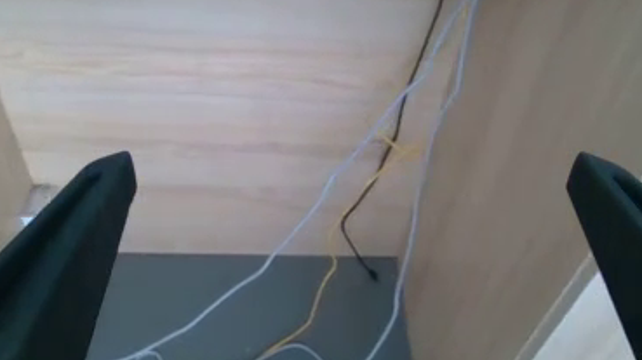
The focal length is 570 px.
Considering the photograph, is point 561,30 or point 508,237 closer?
point 561,30

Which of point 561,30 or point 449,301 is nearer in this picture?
point 561,30

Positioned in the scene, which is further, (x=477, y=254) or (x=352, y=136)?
(x=352, y=136)

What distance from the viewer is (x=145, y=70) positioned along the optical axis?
92.2 centimetres

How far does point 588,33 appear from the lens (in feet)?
1.867

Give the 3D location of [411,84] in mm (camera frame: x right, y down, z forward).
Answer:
(146, -149, 949)

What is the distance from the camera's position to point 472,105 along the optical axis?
2.794ft

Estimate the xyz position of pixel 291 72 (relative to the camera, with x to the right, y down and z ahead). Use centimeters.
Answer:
(-4.4, -16.6, 93.2)

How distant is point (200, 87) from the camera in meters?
0.949

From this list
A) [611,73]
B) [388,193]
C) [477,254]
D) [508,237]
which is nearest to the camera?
[611,73]

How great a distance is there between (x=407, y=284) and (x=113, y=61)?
2.198 ft

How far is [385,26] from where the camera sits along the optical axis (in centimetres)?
88.2

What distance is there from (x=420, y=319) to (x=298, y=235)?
11.70 inches

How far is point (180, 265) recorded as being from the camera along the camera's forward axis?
1.202 meters

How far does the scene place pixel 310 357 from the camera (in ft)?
3.602

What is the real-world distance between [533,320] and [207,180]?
63.5 centimetres

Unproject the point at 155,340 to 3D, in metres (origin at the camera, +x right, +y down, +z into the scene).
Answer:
(-0.307, 0.303, 1.098)

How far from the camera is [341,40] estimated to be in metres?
0.897

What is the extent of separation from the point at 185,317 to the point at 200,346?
0.070 m

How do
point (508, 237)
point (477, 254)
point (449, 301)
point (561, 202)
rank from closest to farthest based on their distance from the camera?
1. point (561, 202)
2. point (508, 237)
3. point (477, 254)
4. point (449, 301)

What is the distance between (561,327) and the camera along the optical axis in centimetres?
60.8

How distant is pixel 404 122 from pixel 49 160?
62.4 centimetres

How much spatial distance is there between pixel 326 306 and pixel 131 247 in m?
0.424
